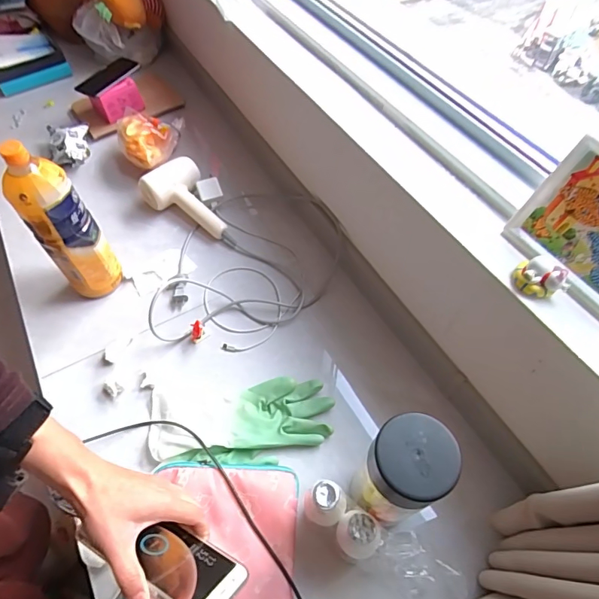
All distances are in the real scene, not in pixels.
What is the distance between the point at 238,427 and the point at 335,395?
158 mm

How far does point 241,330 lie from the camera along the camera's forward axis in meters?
0.761

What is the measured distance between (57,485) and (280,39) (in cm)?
80.2

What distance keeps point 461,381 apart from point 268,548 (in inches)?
14.36

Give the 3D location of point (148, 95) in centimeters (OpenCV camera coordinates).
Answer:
(-40.7, -55.1, 114.9)

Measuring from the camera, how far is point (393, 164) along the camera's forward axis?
0.758 meters

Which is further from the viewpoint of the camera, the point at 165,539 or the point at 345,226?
the point at 345,226

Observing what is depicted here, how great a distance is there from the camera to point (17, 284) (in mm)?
811

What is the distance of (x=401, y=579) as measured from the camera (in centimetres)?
54.3

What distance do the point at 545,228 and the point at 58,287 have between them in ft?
2.632

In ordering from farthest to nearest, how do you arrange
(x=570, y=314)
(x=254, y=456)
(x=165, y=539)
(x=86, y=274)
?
1. (x=86, y=274)
2. (x=254, y=456)
3. (x=570, y=314)
4. (x=165, y=539)

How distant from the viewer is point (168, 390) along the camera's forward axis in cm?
68.5

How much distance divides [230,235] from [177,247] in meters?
0.110

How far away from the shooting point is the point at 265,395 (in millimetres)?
676

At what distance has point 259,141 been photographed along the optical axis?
0.996 m

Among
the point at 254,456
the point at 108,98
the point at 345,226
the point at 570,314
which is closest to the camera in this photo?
the point at 570,314

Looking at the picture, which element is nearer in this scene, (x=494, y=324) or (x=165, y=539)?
(x=165, y=539)

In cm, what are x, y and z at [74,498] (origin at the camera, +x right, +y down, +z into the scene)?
(-19.1, 16.9, 36.2)

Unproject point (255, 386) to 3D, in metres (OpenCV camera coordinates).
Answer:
(-0.071, 0.140, 0.685)

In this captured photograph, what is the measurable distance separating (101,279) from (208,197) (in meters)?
0.287

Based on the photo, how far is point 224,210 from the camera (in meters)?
0.911

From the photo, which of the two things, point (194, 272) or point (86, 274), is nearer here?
point (86, 274)

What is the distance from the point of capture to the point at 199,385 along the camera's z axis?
2.278ft
